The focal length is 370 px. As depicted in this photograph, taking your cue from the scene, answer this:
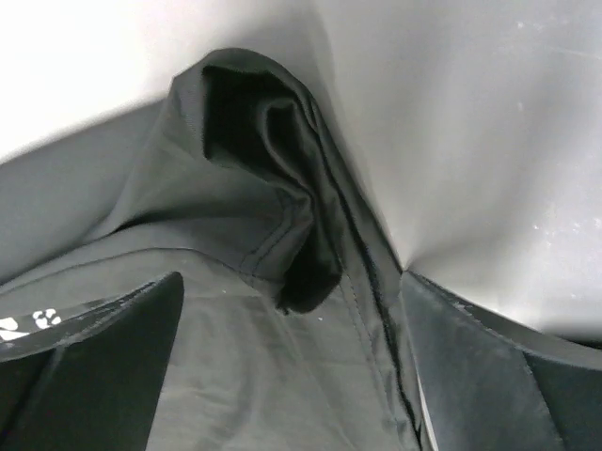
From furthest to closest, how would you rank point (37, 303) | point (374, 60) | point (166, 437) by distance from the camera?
point (166, 437) → point (37, 303) → point (374, 60)

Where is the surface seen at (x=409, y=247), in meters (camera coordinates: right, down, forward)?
(0.042, 0.007, 0.144)

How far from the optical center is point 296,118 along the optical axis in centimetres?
12.7

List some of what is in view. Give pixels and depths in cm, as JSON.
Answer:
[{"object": "crumpled black cloth", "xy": [264, 151], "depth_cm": 13.5}]

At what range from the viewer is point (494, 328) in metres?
0.09

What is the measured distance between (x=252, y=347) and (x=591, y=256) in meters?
0.16

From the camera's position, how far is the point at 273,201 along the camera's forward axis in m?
0.15

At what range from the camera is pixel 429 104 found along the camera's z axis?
116 millimetres

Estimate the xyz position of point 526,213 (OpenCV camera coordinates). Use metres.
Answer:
(0.075, -0.005, 0.122)

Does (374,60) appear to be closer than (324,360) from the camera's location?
Yes

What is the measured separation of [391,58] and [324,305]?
0.337 ft

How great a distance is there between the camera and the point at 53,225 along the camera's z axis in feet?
0.68

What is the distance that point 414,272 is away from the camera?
149 mm

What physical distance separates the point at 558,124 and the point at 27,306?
11.75 inches

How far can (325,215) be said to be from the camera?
0.467ft

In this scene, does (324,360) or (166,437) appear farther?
(166,437)

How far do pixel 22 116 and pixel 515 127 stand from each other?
0.731 feet

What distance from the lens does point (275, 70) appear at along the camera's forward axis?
0.12 meters
